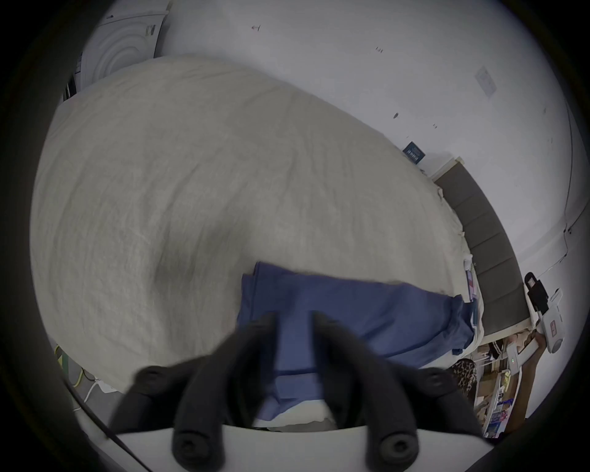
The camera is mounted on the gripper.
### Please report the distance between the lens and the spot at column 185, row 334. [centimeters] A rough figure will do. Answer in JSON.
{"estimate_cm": 12}

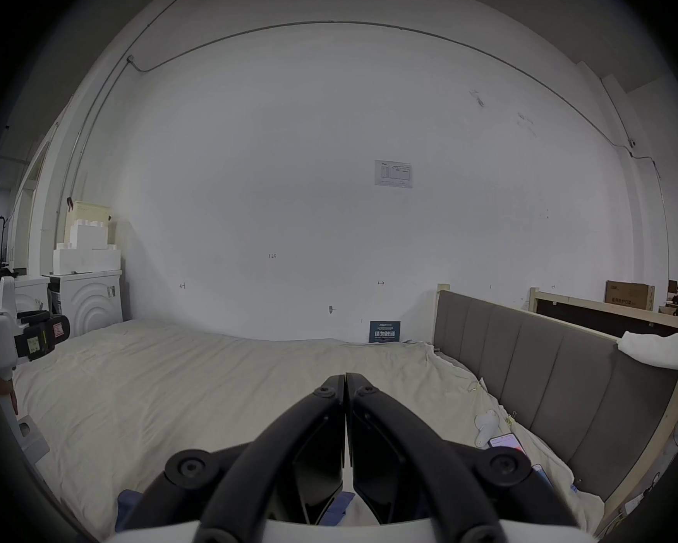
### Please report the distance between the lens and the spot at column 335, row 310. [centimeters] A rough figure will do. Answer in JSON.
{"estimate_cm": 120}

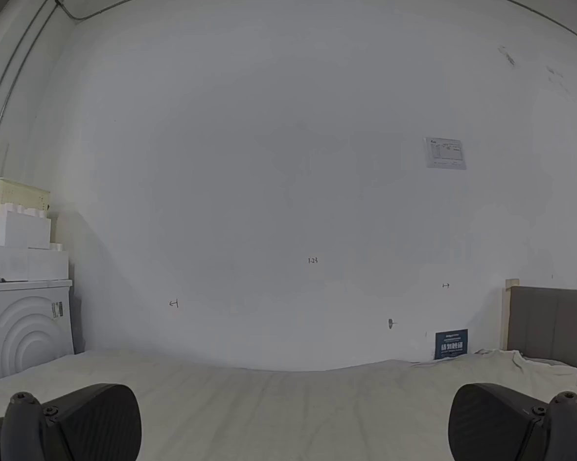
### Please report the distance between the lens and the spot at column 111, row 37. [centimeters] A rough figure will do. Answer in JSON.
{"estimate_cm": 152}

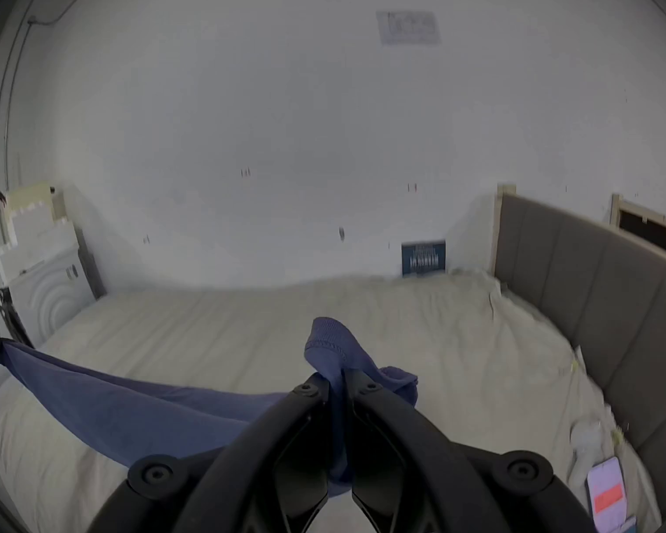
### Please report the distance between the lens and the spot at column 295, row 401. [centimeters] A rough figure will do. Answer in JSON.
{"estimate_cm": 8}

